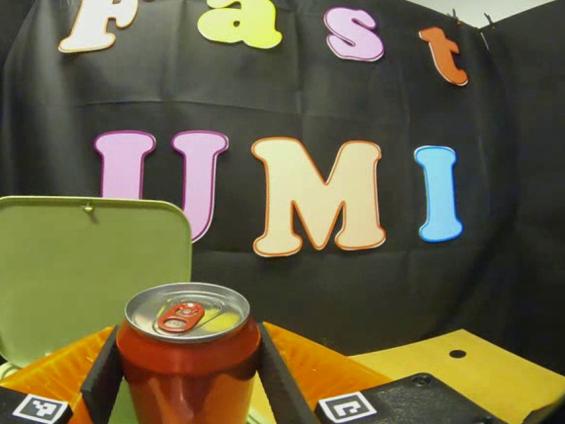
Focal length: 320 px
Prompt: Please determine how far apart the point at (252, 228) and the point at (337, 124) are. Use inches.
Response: 13.7 inches

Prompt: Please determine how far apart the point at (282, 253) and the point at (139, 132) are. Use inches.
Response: 17.0 inches

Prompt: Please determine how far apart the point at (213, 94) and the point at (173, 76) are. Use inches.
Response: 4.1 inches

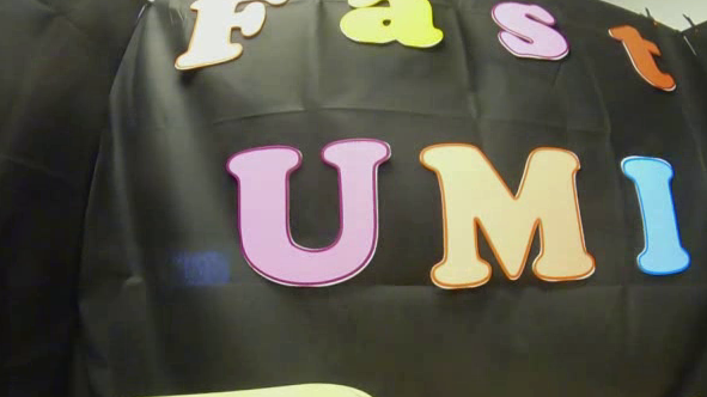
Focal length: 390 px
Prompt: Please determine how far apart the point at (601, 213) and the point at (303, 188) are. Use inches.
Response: 22.7 inches

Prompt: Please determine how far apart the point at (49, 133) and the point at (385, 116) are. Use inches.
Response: 24.4 inches

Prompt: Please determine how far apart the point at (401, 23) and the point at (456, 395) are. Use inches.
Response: 34.3 inches

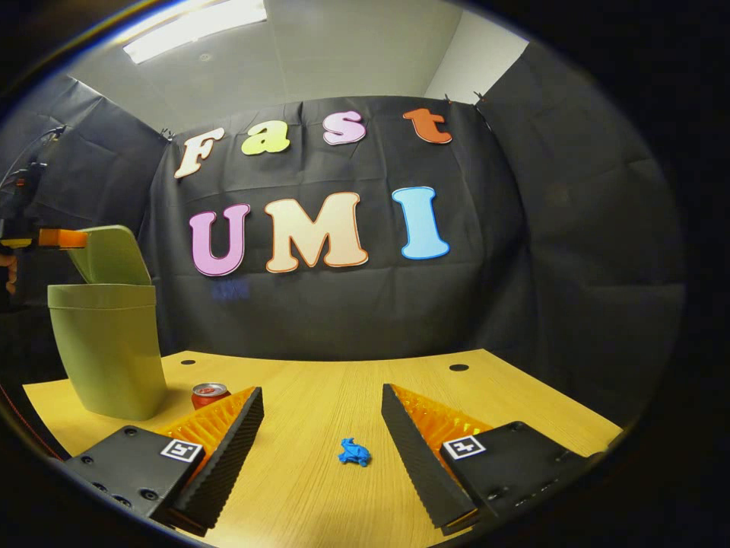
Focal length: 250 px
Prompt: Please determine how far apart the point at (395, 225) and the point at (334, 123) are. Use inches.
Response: 23.1 inches

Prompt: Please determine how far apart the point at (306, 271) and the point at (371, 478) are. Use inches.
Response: 26.2 inches

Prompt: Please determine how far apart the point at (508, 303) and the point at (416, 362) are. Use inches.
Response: 15.5 inches

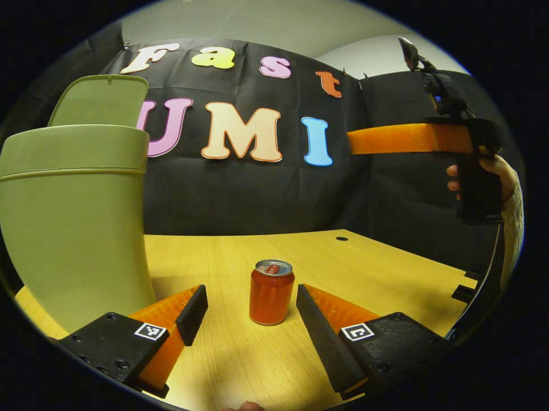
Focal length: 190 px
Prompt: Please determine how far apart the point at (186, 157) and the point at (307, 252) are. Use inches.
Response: 22.6 inches

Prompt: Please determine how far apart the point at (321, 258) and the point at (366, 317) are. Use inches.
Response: 17.5 inches

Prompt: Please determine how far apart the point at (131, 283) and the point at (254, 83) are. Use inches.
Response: 36.6 inches

